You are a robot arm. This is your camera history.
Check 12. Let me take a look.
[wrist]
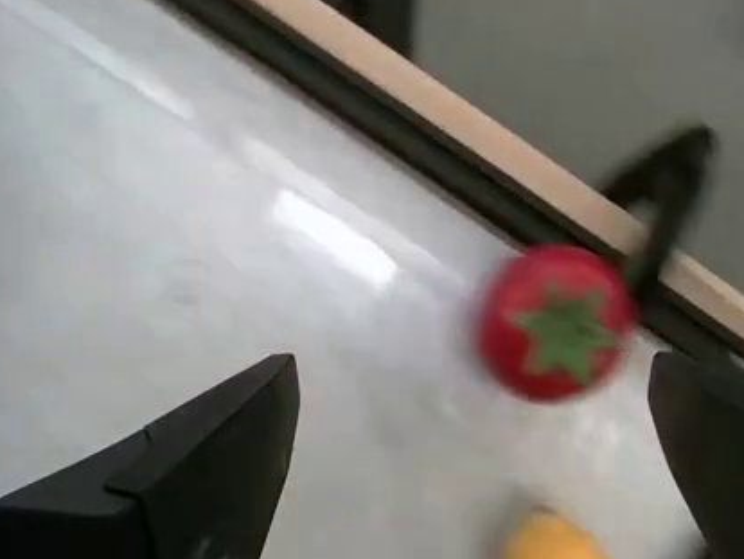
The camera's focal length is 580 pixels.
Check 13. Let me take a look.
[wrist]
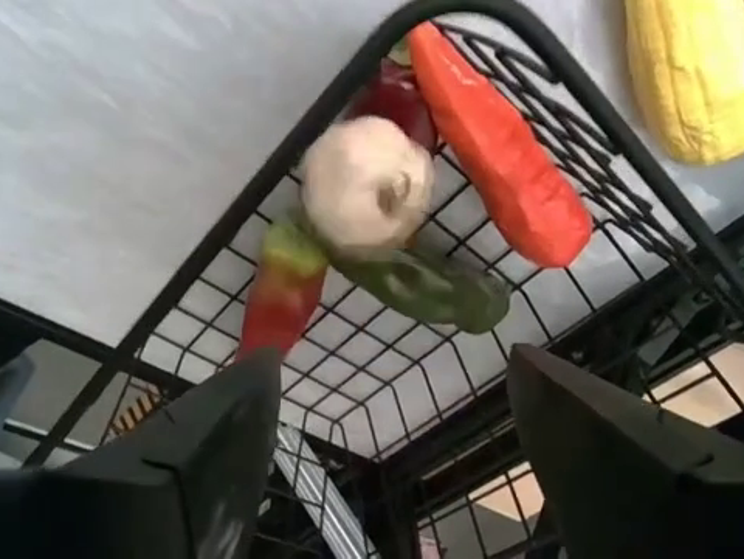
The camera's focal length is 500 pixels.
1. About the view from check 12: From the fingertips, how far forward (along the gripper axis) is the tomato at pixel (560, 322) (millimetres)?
122 mm.
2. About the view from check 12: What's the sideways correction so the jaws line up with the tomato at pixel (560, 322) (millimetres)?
Right: 47 mm.
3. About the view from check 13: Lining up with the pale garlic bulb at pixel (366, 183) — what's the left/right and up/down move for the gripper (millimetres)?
Left: 4 mm, then up: 24 mm.
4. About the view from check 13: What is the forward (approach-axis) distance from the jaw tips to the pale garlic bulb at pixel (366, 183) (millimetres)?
94 mm.
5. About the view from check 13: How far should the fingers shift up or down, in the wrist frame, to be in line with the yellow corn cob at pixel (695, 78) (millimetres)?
Up: 62 mm.
